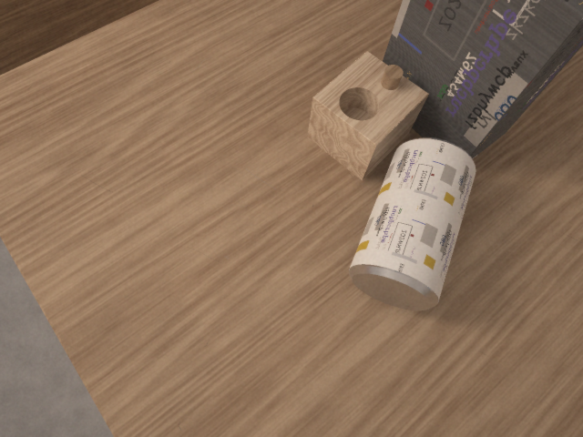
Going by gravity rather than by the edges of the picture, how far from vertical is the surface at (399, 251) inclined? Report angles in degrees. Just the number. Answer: 76
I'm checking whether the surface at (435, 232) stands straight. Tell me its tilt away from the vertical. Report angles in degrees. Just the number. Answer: 70
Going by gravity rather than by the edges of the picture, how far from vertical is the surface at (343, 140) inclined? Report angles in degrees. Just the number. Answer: 0
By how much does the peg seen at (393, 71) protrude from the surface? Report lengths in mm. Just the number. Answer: 13
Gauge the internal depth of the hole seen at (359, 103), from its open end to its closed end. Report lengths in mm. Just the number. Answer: 26
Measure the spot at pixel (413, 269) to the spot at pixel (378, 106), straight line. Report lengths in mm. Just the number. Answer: 143
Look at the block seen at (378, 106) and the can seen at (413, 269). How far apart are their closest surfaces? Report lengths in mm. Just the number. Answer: 9
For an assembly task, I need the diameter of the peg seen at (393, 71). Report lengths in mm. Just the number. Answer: 15
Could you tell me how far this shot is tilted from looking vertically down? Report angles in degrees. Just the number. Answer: 24
